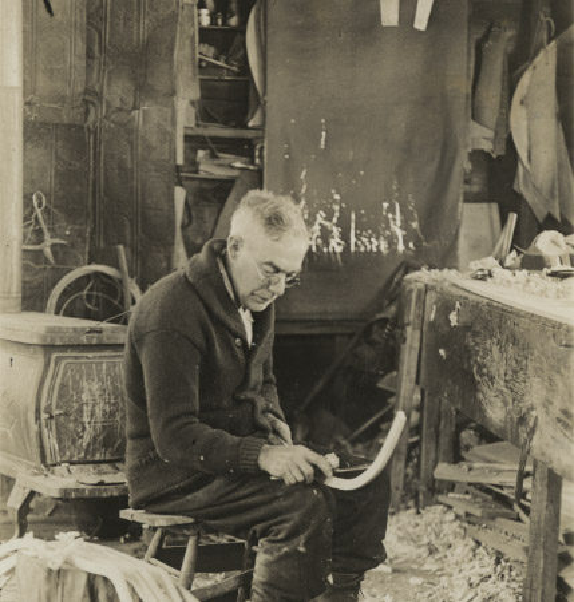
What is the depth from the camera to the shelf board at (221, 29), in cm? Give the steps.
Edge pixels: (199, 29), (242, 30)
True span across the line of sight ≈ 29.2 cm
Span in pixels = sqrt((242 - 199)^2 + (30 - 29)^2) = 43 px
Focal length ≈ 1010 px
Depth = focal length * true span / span in pixels = 1010 * 29.2 / 43 = 685.9 cm
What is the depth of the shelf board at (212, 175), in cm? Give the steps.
Edge pixels: (179, 175), (237, 175)
True span across the line of sight ≈ 38.9 cm
Span in pixels = 237 - 179 = 58 px
Depth = focal length * true span / span in pixels = 1010 * 38.9 / 58 = 677.4 cm
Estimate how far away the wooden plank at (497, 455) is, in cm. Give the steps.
Edge pixels: (462, 452), (531, 462)
True span across the line of sight ≈ 39.2 cm
Span in pixels = sqrt((531 - 462)^2 + (462 - 452)^2) = 70 px
Depth = focal length * true span / span in pixels = 1010 * 39.2 / 70 = 565.6 cm
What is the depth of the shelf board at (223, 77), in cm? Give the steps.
Edge pixels: (198, 77), (248, 79)
True span across the line of sight ≈ 33.3 cm
Span in pixels = sqrt((248 - 198)^2 + (79 - 77)^2) = 50 px
Depth = focal length * true span / span in pixels = 1010 * 33.3 / 50 = 672.7 cm
